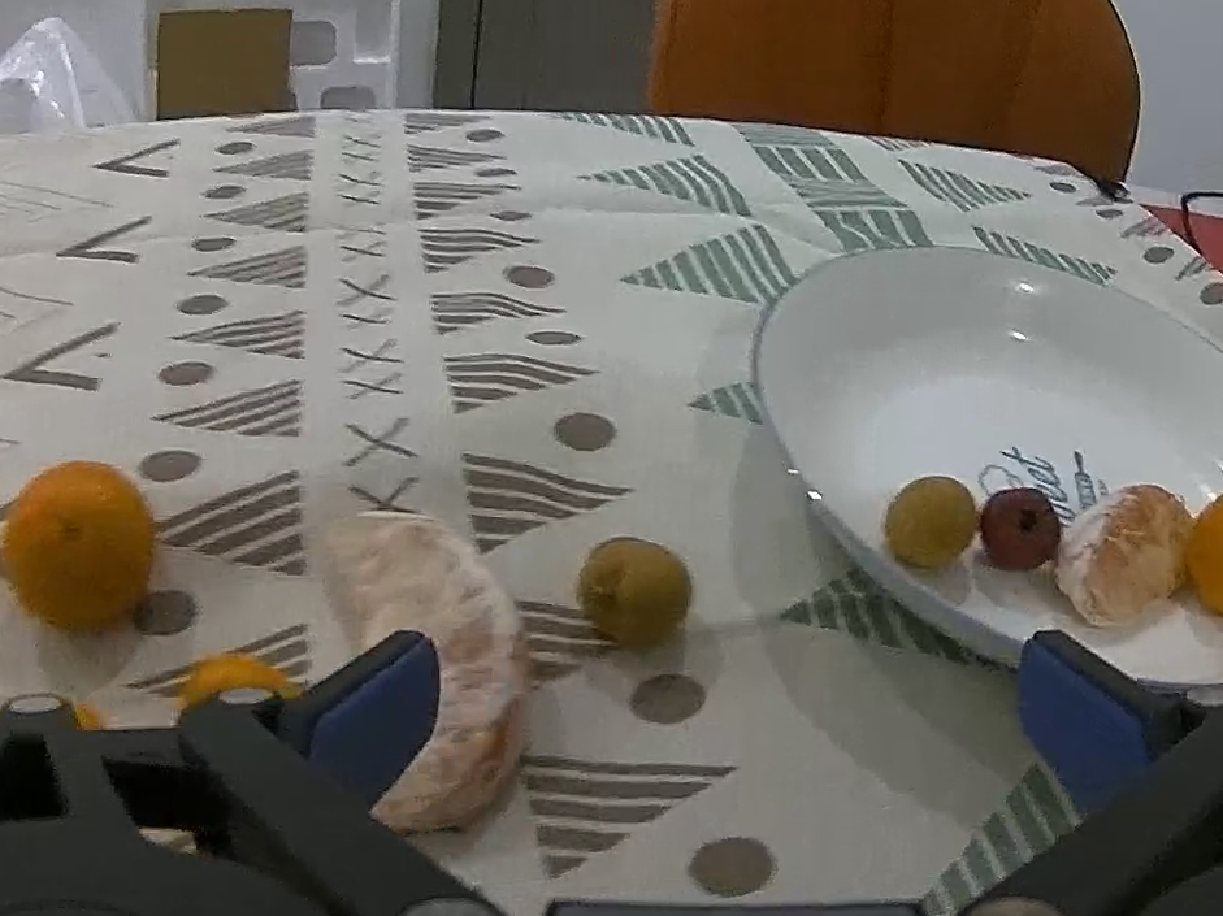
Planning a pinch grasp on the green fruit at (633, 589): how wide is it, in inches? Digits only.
1.1
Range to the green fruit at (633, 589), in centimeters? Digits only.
23.3
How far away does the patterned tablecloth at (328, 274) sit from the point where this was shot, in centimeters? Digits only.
34.8
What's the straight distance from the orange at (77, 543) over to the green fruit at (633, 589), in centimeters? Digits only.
13.9
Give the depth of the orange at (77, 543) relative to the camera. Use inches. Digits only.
7.5
